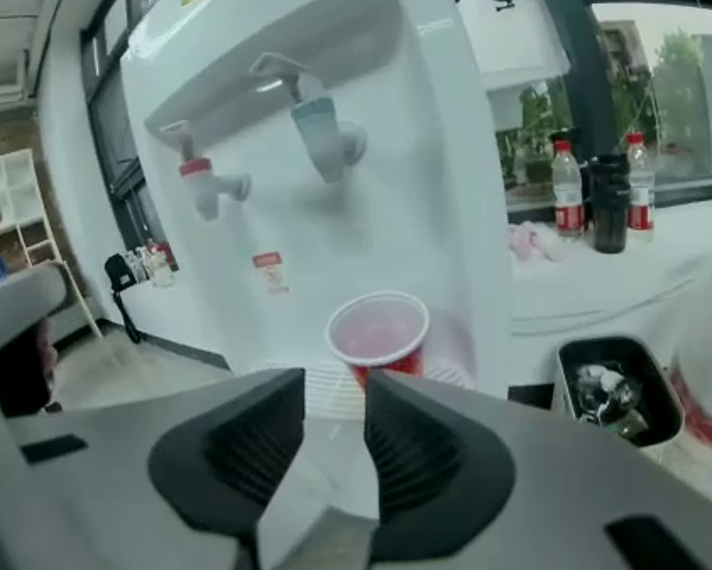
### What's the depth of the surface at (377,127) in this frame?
It's 15.2 centimetres away.

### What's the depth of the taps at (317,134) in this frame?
It's 12.2 centimetres away.

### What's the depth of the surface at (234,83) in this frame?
It's 15.1 centimetres away.

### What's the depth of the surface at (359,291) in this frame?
It's 21.9 centimetres away.

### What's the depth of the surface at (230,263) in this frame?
It's 24.9 centimetres away.

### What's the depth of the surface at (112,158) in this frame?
It's 120.4 centimetres away.

